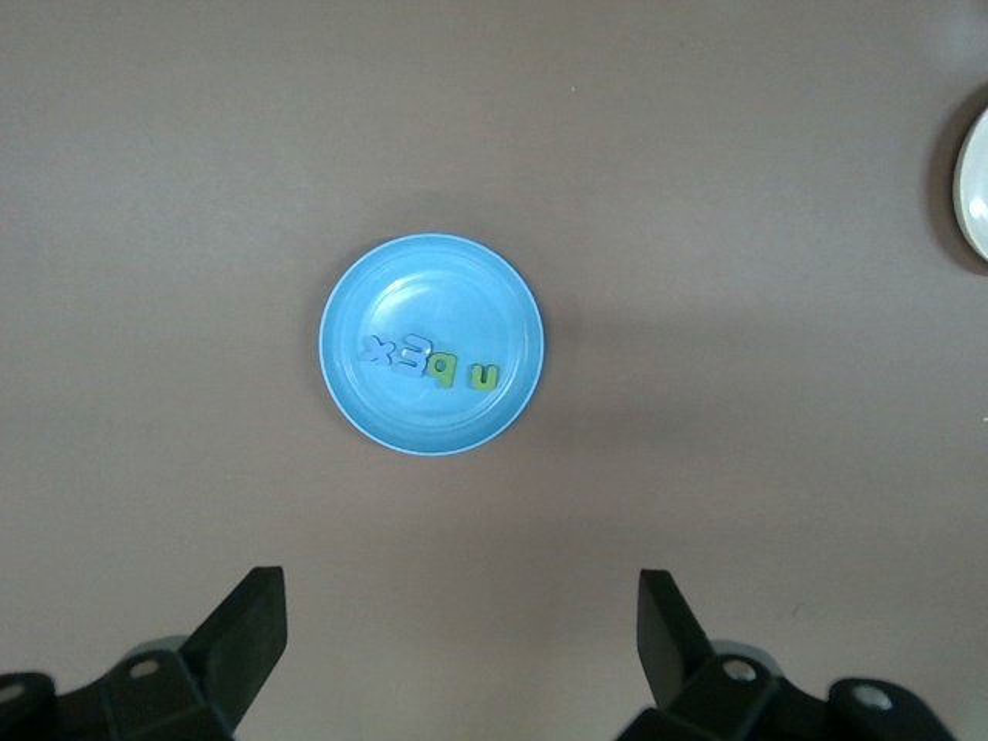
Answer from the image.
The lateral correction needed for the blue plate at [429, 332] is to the left.
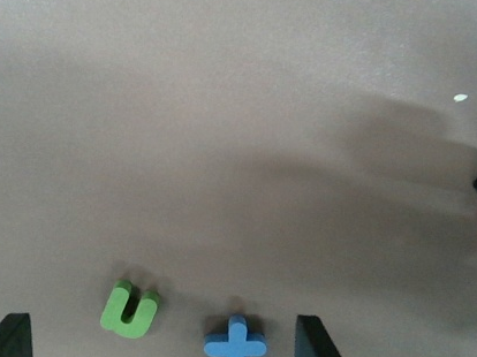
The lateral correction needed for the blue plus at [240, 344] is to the right.
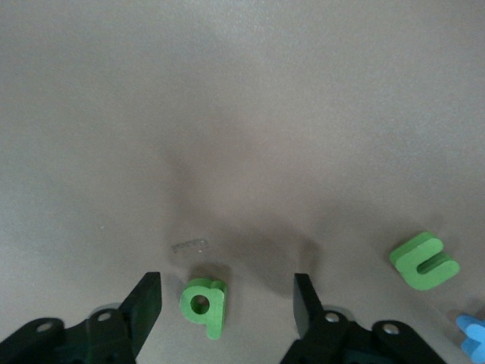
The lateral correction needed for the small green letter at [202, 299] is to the left.
